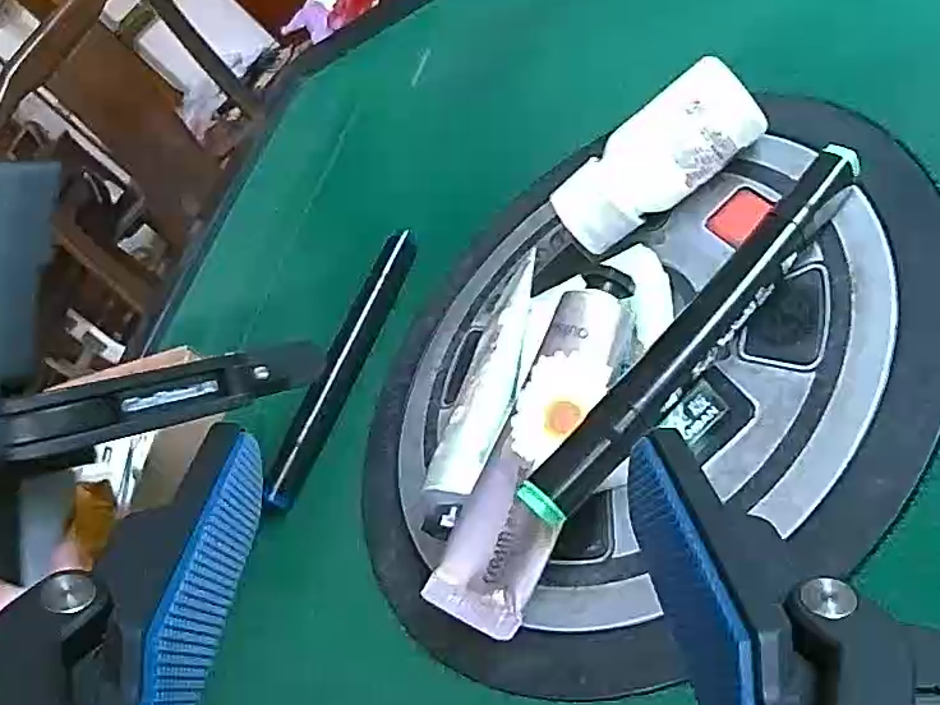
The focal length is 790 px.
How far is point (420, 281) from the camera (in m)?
0.379
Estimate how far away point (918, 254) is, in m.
0.199
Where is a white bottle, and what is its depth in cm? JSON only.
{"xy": [701, 118], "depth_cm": 25.8}
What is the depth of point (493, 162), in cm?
40.3
